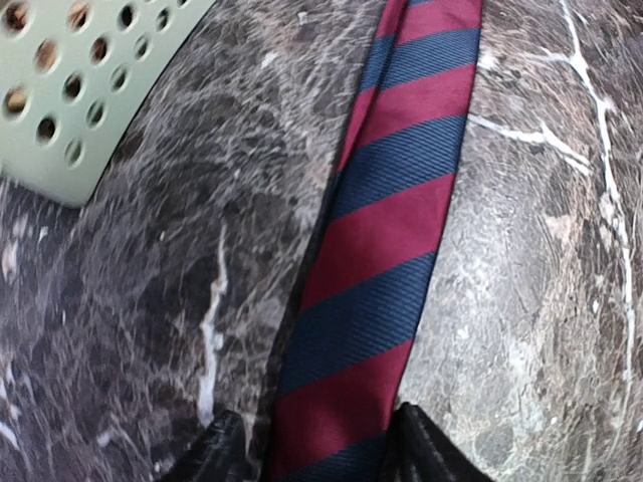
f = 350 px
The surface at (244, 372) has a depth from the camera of 10.0 centimetres.
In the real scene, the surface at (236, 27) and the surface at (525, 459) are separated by 20.9 centimetres, point to point.
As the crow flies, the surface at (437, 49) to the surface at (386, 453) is 14.1 centimetres.
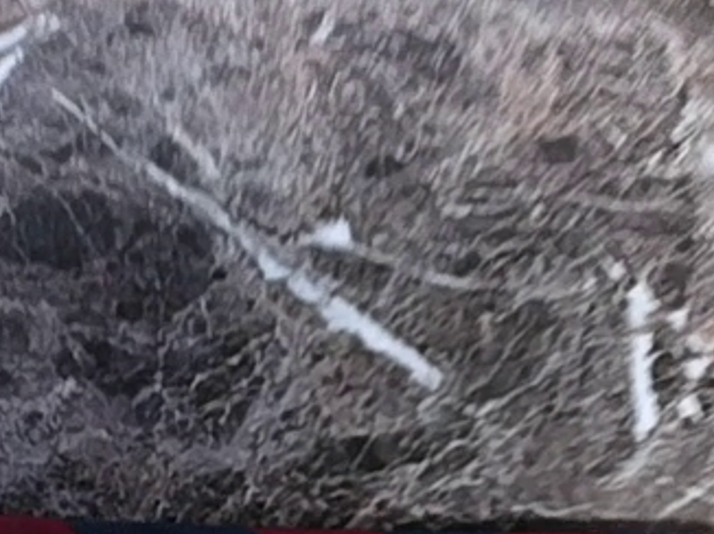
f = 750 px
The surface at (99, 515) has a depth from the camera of 15.0 centimetres.
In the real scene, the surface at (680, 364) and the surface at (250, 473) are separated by 11.0 centimetres, point to point.
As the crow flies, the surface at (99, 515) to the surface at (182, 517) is 1.9 centimetres.
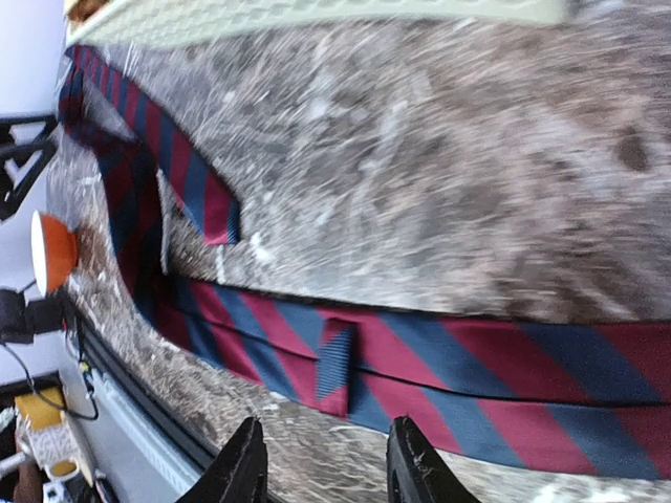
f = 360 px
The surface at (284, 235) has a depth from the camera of 17.9 centimetres.
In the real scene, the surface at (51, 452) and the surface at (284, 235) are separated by 82.1 centimetres, point to point.
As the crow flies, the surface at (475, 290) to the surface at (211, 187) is 15.4 centimetres.
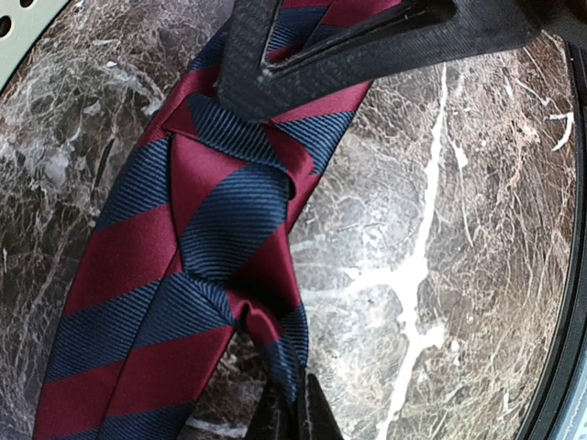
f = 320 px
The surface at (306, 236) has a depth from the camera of 10.2 centimetres.
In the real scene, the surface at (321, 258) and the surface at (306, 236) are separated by 0.8 centimetres, point to point.
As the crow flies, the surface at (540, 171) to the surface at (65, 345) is 22.4 centimetres.
